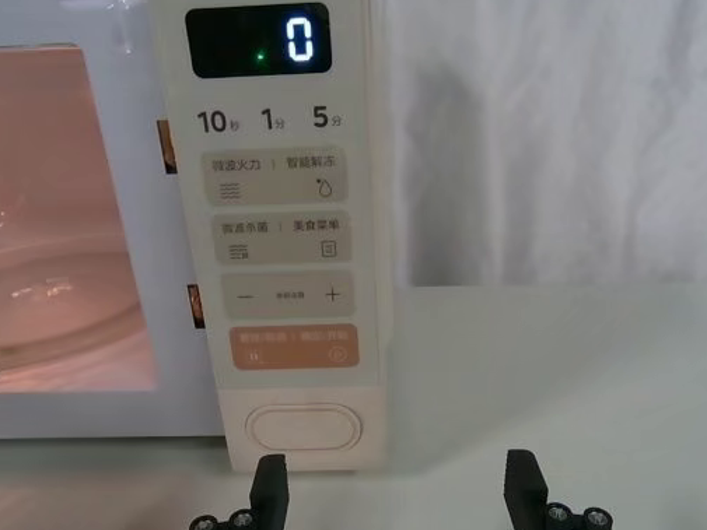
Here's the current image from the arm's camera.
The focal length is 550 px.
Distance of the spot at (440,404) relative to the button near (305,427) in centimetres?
11.2 centimetres
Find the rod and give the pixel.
No rod in view, so I can't say.
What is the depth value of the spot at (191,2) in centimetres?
20.2 centimetres
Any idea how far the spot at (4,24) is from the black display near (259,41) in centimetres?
9.5 centimetres
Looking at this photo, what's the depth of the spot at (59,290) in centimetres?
42.5 centimetres
